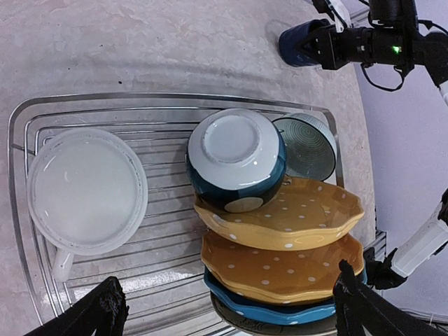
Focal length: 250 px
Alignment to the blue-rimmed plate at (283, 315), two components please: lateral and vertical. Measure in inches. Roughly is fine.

2 inches to the right / 4 inches down.

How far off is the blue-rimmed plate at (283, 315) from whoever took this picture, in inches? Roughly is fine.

7 inches.

